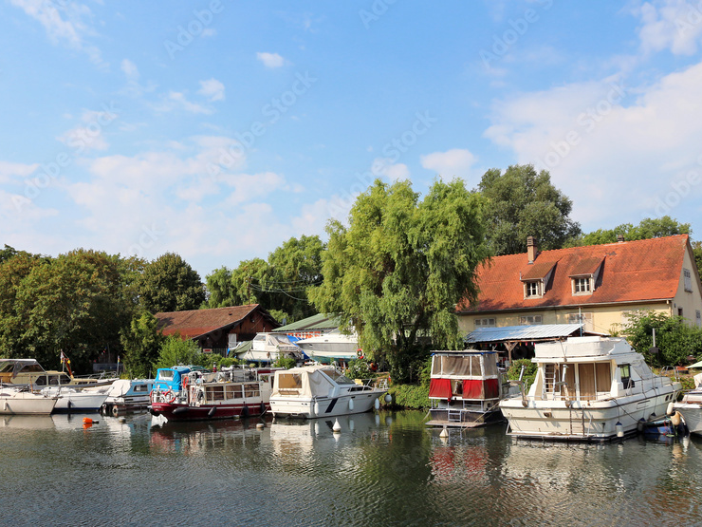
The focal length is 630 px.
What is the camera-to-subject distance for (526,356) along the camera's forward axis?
42.3 meters

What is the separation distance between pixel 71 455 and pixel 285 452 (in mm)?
8072

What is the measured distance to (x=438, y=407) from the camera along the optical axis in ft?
96.4

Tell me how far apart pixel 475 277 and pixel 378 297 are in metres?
6.18

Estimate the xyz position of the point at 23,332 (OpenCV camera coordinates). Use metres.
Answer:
(-27.86, 5.89, 52.21)

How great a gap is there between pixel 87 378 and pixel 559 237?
1854 inches

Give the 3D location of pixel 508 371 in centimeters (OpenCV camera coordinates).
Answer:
(856, 592, 3507)

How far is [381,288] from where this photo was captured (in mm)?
38571

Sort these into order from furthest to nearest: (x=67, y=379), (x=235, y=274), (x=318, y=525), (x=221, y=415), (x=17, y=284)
(x=235, y=274), (x=17, y=284), (x=67, y=379), (x=221, y=415), (x=318, y=525)

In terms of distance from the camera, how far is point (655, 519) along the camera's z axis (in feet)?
48.6

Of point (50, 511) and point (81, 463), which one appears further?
point (81, 463)

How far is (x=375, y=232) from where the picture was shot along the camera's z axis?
3823 centimetres

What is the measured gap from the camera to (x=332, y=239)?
40.6 metres

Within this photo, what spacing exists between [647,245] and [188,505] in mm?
38838

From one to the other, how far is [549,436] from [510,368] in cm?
1109

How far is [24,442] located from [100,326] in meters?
30.4

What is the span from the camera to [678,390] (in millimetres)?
29132

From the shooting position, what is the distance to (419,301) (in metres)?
37.2

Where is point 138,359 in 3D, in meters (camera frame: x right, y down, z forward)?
(-17.44, 7.88, 51.01)

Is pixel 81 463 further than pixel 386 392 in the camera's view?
No

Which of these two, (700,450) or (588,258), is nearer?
(700,450)

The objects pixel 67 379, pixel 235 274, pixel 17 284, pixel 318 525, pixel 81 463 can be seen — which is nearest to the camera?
pixel 318 525

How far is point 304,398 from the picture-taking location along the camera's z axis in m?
32.0
